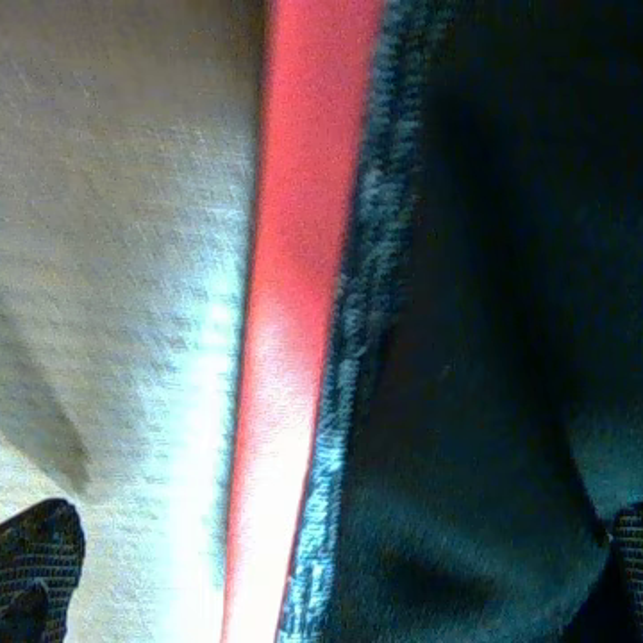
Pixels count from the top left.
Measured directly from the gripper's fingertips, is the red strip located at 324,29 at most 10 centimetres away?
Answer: yes
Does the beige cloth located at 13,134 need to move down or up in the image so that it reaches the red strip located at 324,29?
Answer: up
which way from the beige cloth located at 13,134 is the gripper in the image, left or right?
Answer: right
